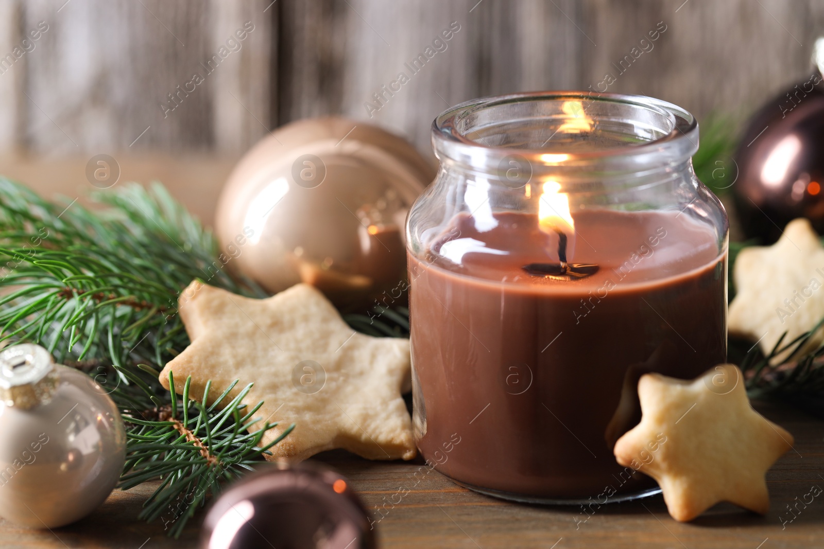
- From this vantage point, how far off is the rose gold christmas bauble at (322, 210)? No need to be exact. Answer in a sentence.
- I'd say 386 mm.
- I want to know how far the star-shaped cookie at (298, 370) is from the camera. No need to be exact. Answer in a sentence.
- It's about 341 mm away.
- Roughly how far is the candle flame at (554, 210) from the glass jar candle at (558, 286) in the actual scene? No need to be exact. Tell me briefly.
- roughly 22 mm
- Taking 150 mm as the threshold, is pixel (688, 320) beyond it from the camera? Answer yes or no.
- Yes.
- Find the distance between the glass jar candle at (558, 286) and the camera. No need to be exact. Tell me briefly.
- Roughly 291 mm.
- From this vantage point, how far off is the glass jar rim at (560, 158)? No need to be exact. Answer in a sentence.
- It's about 288 mm away.
